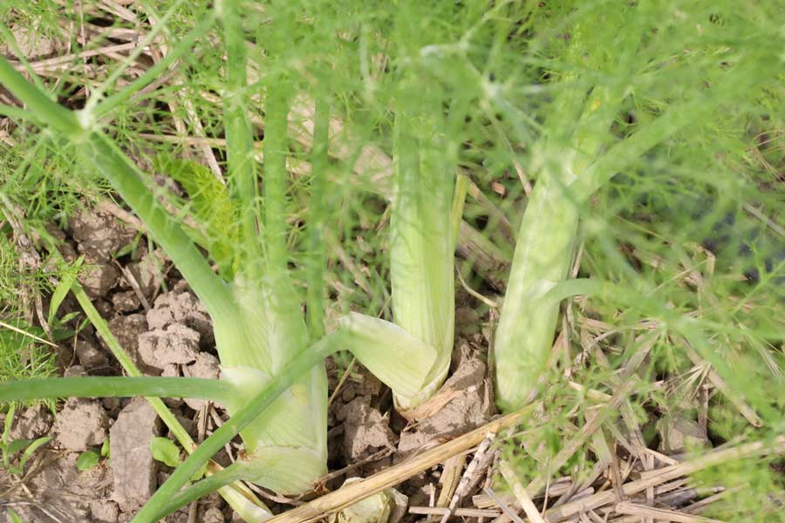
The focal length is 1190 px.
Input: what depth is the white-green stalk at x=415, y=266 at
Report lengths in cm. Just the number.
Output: 76.1
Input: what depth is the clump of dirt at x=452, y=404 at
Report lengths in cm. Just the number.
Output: 80.0
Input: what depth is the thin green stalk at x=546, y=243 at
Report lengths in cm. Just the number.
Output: 75.5
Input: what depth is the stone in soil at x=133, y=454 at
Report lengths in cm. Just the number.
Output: 81.5
